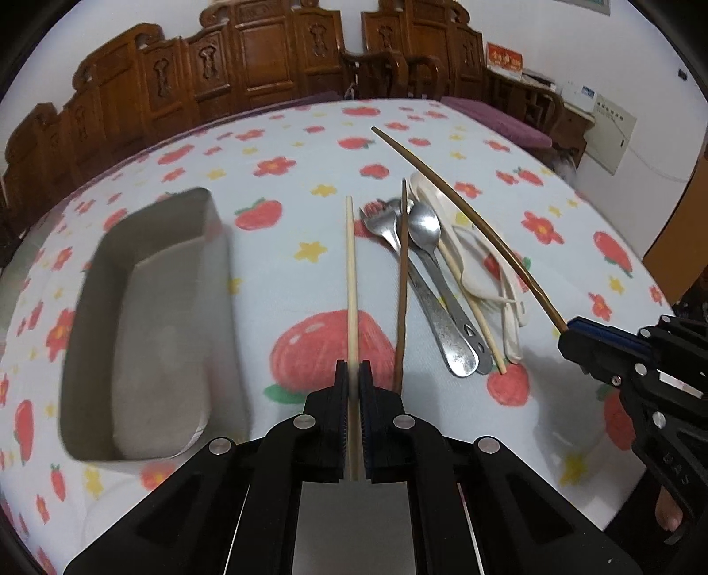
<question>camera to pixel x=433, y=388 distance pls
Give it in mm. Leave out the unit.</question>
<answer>154</answer>
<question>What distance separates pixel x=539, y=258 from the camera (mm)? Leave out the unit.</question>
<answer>219</answer>
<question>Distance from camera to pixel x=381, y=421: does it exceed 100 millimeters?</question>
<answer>no</answer>
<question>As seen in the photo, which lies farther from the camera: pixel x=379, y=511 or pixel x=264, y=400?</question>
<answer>pixel x=264, y=400</answer>
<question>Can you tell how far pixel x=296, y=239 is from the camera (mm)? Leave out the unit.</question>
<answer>227</answer>
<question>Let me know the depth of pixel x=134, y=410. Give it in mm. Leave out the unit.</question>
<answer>134</answer>
